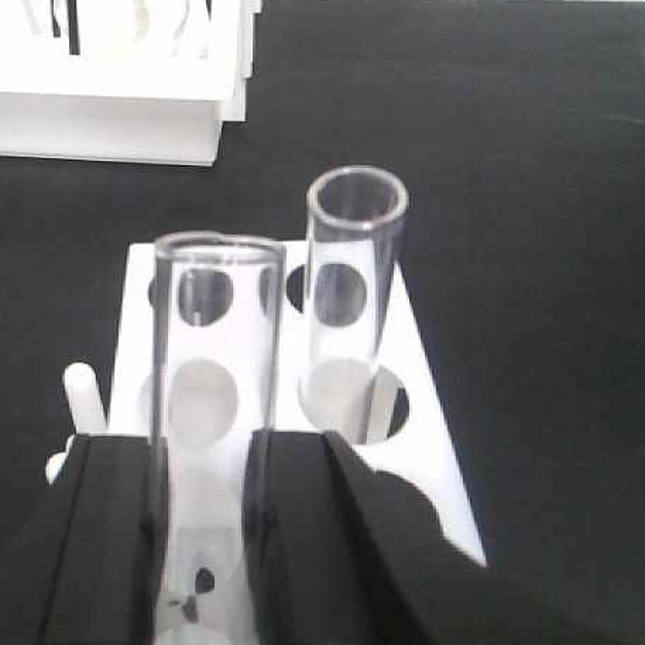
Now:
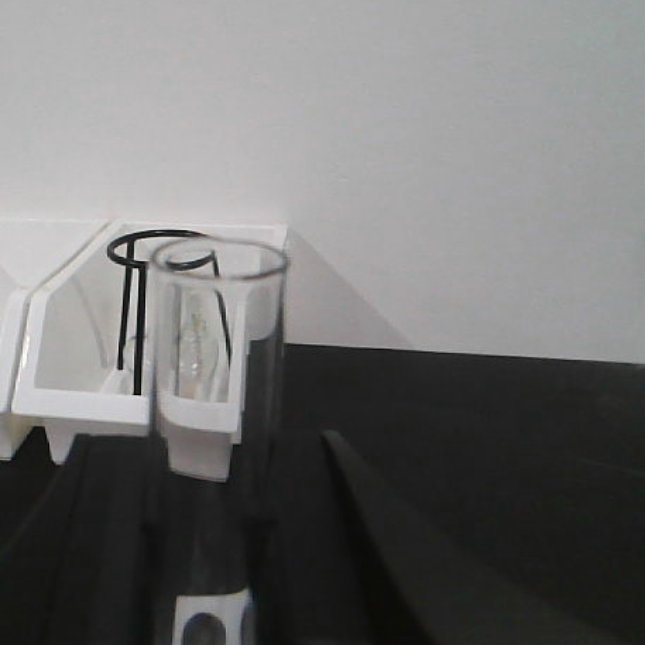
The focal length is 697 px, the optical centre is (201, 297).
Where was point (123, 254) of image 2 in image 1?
out of view
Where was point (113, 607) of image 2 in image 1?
on the gripper
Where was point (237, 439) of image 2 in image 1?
moved
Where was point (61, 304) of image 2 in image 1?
out of view
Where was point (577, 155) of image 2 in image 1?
out of view
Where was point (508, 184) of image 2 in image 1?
out of view
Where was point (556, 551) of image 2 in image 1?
[583, 220]
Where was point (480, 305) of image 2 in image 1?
out of view
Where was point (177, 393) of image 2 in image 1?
moved
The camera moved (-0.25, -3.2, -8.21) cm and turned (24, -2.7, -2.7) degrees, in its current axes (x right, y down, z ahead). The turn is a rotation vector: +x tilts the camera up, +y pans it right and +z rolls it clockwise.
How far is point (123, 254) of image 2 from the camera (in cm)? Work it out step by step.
In image 1: out of view, so can't triangulate
Depth ≈ 54.4 cm
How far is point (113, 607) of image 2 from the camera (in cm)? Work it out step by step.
In image 1: it moves with the camera, so can't triangulate
Depth ≈ 7.5 cm
